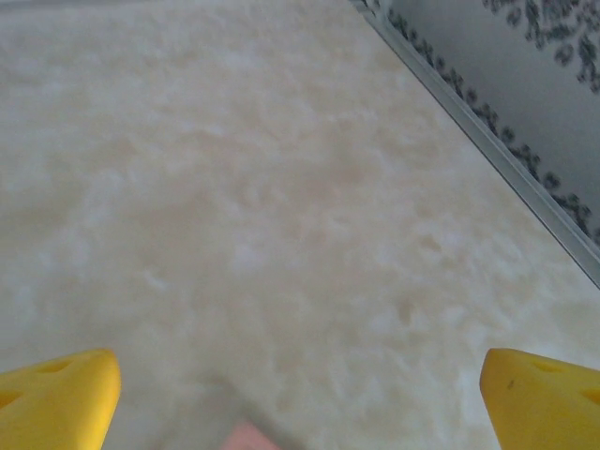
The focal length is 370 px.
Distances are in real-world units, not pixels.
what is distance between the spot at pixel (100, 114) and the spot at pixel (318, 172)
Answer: approximately 16.7 centimetres
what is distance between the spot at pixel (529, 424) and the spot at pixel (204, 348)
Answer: approximately 14.0 centimetres
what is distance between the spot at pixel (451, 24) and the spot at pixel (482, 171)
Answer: approximately 19.6 centimetres
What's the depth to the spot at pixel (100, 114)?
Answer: approximately 27.0 centimetres
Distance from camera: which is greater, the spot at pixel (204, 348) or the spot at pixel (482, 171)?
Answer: the spot at pixel (482, 171)
